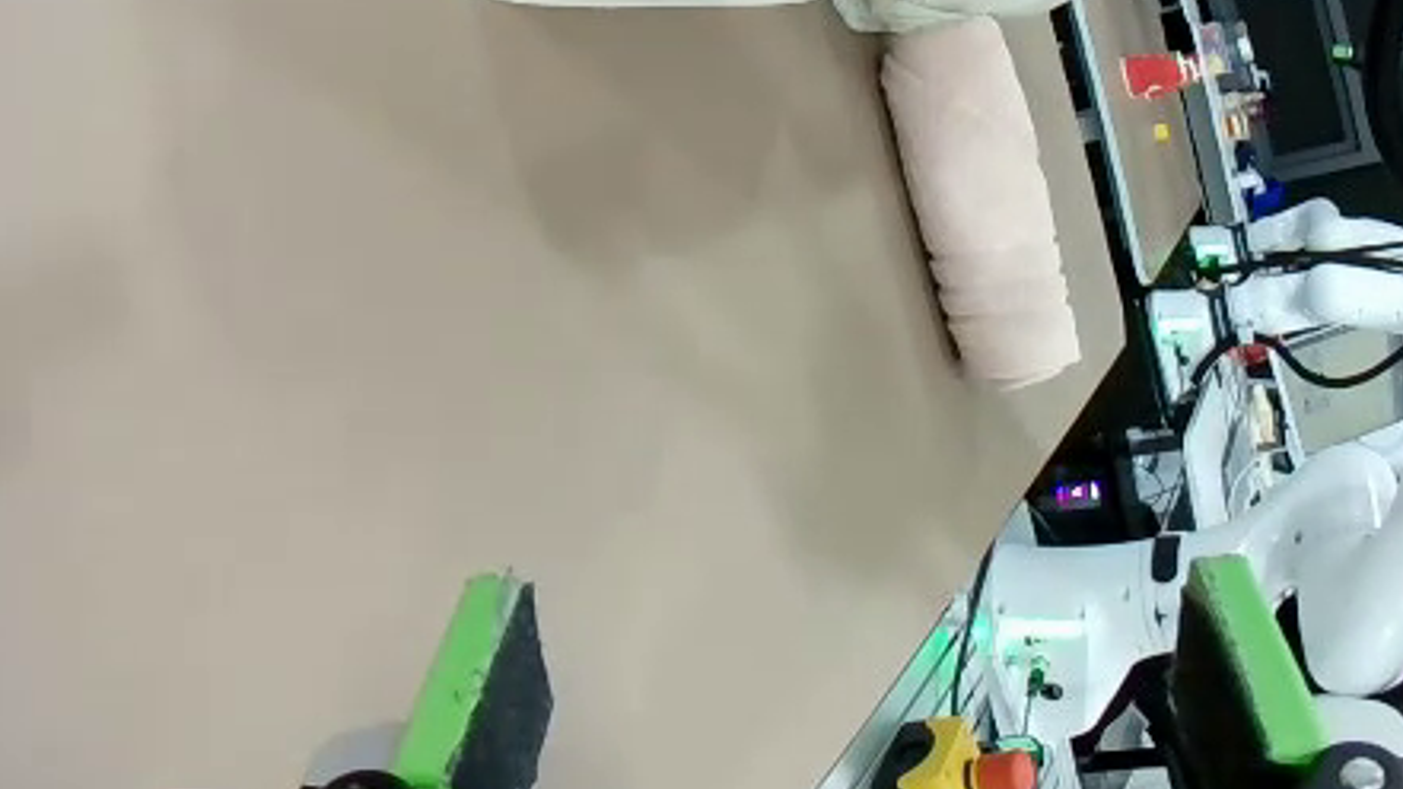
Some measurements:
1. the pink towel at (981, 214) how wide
0.078 m
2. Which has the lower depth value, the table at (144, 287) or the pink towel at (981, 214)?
the table
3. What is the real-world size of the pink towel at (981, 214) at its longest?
0.209 m
